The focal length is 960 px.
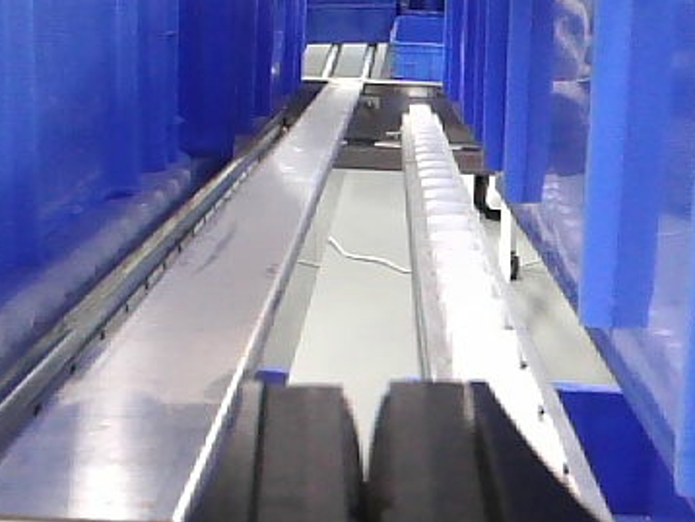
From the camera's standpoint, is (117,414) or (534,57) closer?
(117,414)

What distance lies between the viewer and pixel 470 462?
0.093 metres

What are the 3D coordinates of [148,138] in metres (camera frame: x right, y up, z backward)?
(-0.109, 0.067, -0.520)

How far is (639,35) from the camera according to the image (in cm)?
24.8

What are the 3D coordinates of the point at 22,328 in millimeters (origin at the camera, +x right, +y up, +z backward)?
(-111, -23, -330)

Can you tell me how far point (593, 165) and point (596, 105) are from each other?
0.017m

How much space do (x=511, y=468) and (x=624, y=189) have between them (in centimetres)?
18.6

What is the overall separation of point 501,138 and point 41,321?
29.2 cm

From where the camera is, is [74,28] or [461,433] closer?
[461,433]

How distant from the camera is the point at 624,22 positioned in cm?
25.3

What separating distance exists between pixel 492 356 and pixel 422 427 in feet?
0.782

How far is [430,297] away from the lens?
1.300 feet

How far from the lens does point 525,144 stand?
1.454ft

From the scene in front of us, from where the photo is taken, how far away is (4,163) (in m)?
0.324

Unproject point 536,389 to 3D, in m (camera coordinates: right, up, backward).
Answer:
(0.062, -0.042, -0.317)

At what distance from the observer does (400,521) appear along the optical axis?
0.278ft

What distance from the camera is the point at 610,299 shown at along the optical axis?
0.280 meters

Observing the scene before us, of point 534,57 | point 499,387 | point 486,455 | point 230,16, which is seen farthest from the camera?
point 230,16

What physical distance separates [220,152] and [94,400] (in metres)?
0.395

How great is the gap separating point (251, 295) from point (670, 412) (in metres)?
0.179

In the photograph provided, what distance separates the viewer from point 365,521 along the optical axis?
89mm

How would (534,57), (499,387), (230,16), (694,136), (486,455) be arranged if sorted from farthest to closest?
(230,16) → (534,57) → (499,387) → (694,136) → (486,455)

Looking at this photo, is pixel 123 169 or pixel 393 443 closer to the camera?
pixel 393 443
